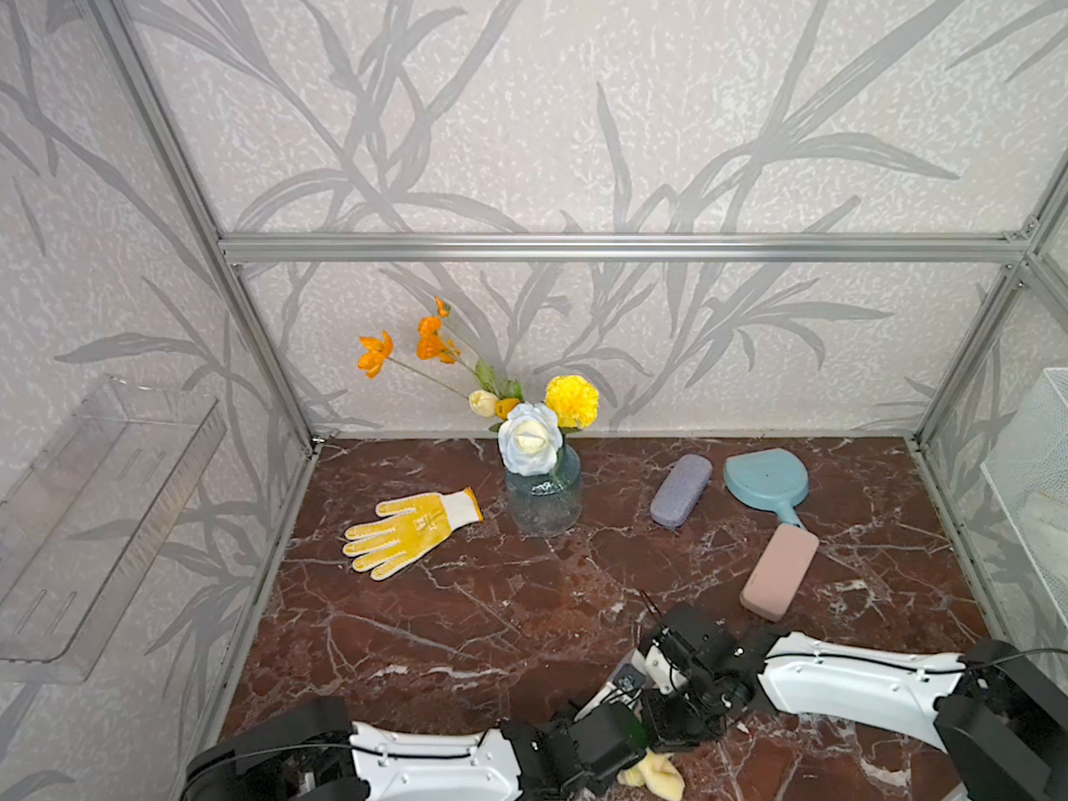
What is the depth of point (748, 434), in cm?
125.8
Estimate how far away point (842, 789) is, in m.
0.836
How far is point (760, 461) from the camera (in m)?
1.189
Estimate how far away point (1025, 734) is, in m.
0.487
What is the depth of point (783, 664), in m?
0.607
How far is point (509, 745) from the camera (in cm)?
60.7
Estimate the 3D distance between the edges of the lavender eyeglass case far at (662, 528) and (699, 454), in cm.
15.8
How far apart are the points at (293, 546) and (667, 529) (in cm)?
62.5
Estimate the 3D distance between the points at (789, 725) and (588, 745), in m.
0.372
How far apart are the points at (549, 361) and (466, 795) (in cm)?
77.7
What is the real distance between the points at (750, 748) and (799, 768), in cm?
6.6
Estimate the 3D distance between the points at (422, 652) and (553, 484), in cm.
31.9
